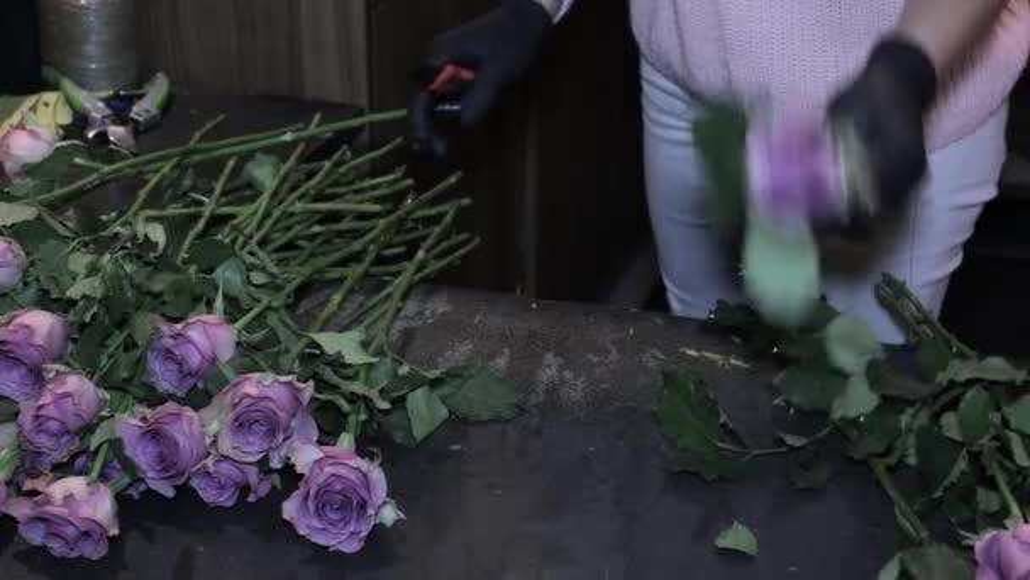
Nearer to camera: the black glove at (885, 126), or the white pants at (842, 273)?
The black glove.

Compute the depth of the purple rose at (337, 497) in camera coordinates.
5.4ft.

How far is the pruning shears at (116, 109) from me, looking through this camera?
7.9ft.

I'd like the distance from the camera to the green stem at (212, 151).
6.5ft.

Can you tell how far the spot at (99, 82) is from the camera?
8.3ft.

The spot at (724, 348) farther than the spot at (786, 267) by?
0.8ft.

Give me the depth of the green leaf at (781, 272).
5.5ft.

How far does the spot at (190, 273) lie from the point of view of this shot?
5.9ft.

